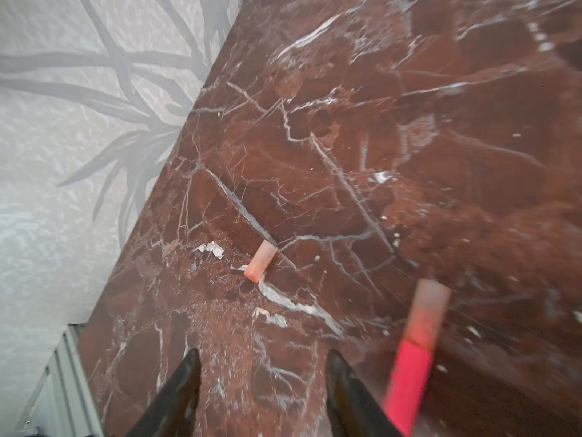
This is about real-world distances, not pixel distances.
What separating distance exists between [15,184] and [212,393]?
405mm

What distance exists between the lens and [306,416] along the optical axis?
0.17 metres

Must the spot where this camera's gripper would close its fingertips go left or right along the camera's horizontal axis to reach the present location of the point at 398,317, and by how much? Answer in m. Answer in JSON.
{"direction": "right", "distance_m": 0.081}

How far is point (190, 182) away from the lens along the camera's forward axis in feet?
1.15

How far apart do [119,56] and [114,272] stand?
0.34 meters

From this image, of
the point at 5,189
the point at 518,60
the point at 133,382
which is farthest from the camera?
the point at 5,189

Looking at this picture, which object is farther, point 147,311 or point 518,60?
point 147,311

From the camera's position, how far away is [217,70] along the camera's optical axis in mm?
439

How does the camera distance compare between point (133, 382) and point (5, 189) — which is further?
point (5, 189)

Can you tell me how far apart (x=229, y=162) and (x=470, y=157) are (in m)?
0.25

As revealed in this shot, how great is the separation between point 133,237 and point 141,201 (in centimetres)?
10.2

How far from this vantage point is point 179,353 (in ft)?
0.81

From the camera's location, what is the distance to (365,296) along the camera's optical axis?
18.1 centimetres

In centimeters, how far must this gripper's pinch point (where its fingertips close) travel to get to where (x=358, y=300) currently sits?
10.7

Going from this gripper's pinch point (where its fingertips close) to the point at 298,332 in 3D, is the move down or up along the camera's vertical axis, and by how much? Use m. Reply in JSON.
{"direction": "down", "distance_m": 0.032}

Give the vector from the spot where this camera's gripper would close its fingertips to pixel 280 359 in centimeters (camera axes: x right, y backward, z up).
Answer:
(0.5, -10.0, -5.2)

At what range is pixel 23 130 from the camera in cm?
31.2

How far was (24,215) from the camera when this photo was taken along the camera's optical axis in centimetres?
32.9

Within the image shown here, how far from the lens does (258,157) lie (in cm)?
29.3

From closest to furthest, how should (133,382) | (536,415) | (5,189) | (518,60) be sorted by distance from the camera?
(536,415) < (518,60) < (133,382) < (5,189)

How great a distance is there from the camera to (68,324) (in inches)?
15.77

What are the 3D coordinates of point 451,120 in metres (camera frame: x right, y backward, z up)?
(0.115, -0.197, 0.067)

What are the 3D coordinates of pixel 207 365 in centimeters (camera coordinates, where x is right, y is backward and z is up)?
(-8.0, -22.4, -13.0)

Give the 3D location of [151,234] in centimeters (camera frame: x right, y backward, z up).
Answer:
(-22.0, -35.9, -2.3)

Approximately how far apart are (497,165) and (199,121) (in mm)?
390

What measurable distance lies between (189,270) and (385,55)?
11.73 inches
